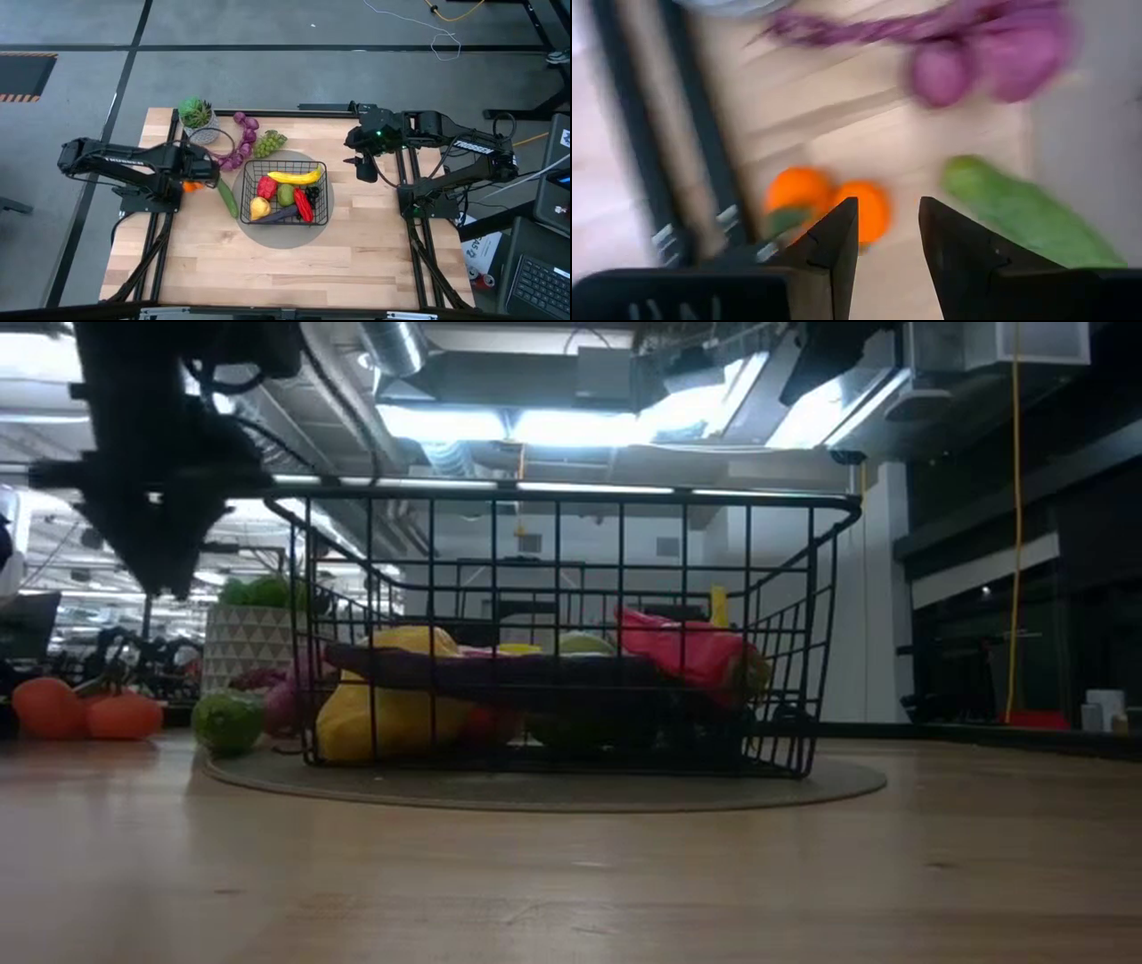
how far forward along the tool axis is the cucumber seen at (1022, 213) relative to the finger tips
Round it.
Approx. 0.06 metres
Which way, and how far, should the hand shift sideways to be centered on the cucumber seen at (1022, 213)? Round it.
Right by 0.09 metres
